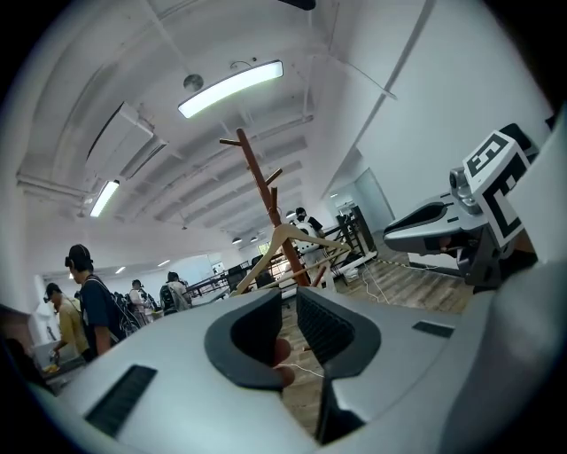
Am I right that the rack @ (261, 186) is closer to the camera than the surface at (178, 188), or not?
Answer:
yep
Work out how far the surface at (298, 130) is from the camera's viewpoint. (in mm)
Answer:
2916 millimeters, roughly.
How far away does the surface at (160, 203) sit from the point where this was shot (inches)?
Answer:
110.7 inches.
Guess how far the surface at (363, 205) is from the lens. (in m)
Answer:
It's roughly 4.445 meters from the lens.
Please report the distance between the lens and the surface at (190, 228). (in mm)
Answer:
The camera is 4139 millimeters from the surface at (190, 228).
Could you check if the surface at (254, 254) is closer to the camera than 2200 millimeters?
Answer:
nope
